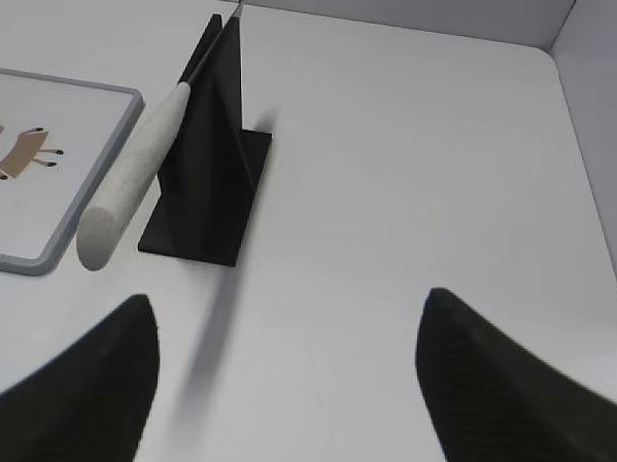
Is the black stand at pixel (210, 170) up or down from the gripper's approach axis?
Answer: down
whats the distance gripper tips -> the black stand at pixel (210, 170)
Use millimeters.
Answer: 288
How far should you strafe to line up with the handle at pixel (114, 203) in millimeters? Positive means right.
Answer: -83
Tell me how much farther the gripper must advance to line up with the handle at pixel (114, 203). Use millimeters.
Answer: 130
